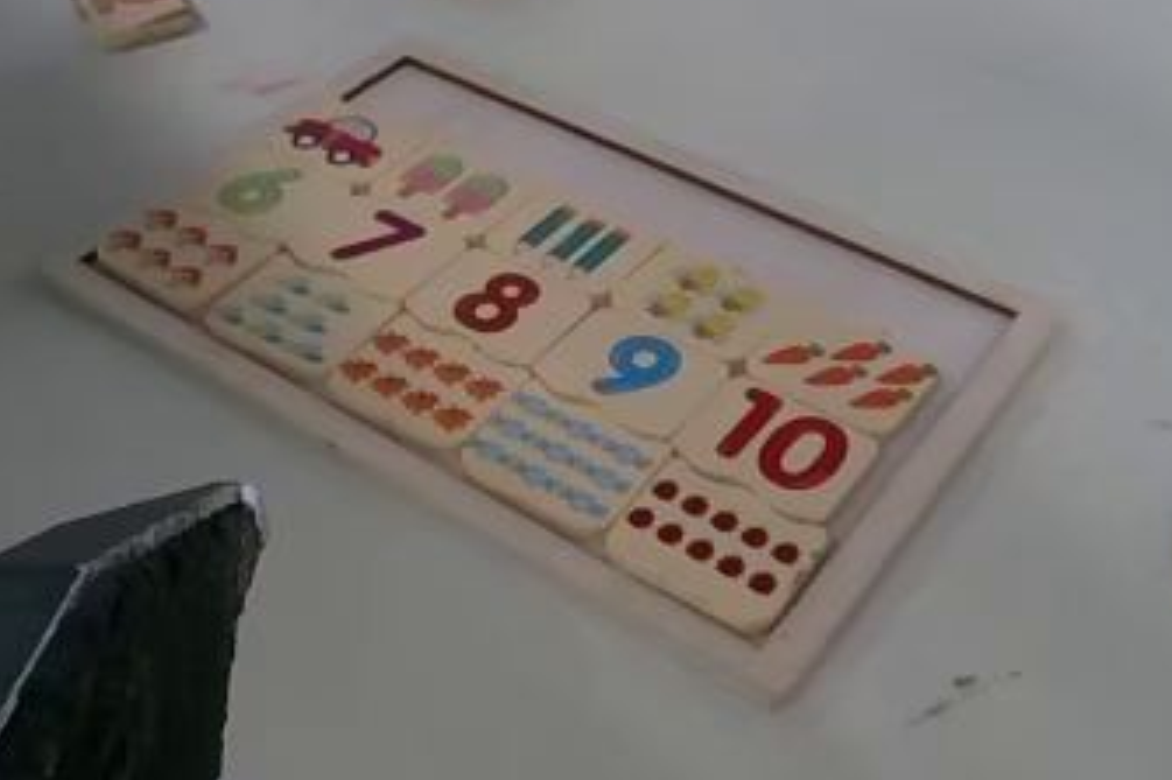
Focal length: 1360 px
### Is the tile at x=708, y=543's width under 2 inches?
yes

